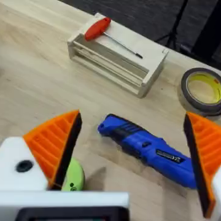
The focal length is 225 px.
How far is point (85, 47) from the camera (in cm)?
45.7
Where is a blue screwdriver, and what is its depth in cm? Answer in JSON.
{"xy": [149, 150], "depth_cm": 37.6}
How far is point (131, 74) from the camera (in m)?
0.45
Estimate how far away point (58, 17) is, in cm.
55.4
